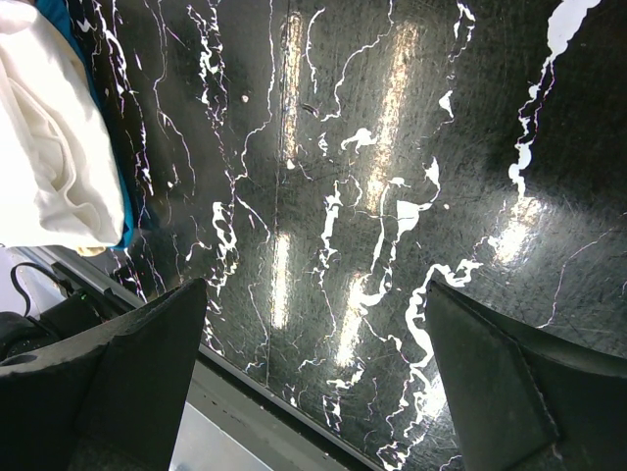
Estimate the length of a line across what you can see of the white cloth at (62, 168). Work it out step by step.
Real size ≈ 15.7 cm
Edge pixels: (62, 44), (62, 244)
Apparent size = 244 - 44 = 200 px
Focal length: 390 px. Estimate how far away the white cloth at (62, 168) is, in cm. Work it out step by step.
Distance from the camera = focal length × real size / apparent size = 390 × 15.7 / 200 = 30.6 cm
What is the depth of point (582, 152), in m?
0.153
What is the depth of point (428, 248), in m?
0.213
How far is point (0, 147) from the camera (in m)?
0.273
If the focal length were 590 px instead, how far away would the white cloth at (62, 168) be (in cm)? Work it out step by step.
Distance from the camera = focal length × real size / apparent size = 590 × 15.7 / 200 = 46.3 cm
